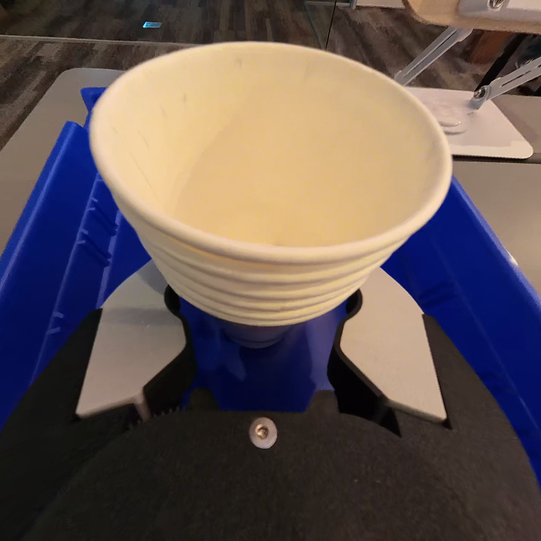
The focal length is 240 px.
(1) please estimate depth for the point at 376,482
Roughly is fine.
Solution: 4 centimetres
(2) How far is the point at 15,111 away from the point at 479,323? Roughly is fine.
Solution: 234 centimetres
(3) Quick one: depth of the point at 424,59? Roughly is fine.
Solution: 28 centimetres
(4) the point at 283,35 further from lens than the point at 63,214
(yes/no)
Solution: yes
